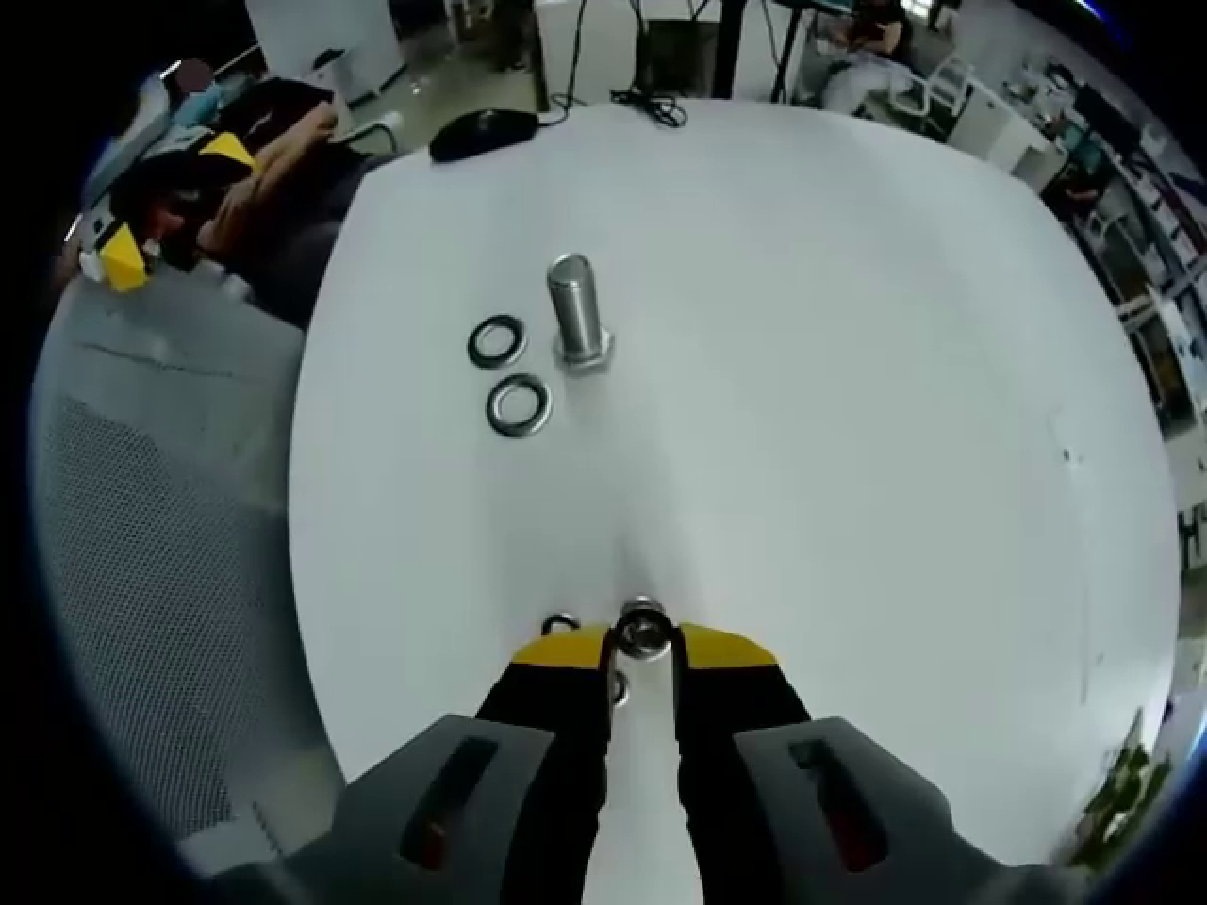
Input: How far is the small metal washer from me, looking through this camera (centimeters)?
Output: Depth: 11.8 cm.
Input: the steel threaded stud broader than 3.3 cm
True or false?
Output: false
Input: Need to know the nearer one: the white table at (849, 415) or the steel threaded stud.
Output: Closer: the steel threaded stud
